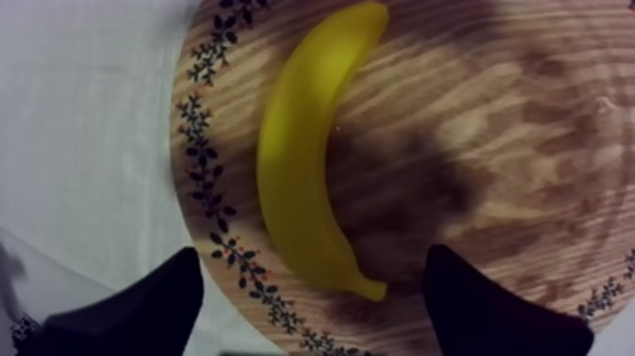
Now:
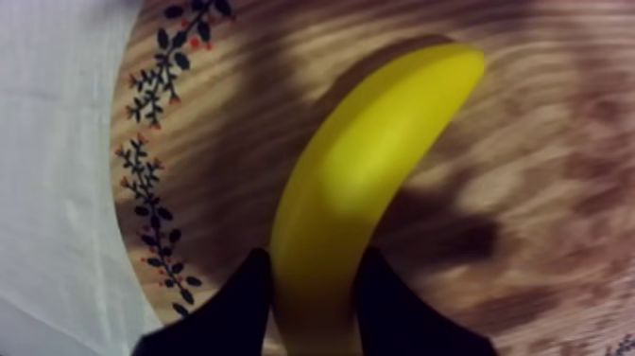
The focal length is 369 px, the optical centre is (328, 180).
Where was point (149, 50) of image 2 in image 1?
[207, 30]
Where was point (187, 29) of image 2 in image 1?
[236, 15]
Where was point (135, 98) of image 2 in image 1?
[194, 64]
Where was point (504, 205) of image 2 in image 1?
[474, 143]
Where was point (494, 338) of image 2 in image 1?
[483, 270]
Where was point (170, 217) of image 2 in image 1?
[215, 155]
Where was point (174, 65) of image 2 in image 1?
[225, 40]
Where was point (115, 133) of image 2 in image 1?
[177, 91]
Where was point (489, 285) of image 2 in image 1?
[470, 215]
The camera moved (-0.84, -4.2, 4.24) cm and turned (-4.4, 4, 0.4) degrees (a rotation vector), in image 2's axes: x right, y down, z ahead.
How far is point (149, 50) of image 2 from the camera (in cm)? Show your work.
In image 1: (207, 30)
Lens distortion: too large to triangulate
Estimated depth: about 11.9 cm
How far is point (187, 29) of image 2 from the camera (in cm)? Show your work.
In image 1: (236, 15)
Lens distortion: too large to triangulate
Estimated depth: about 11.7 cm
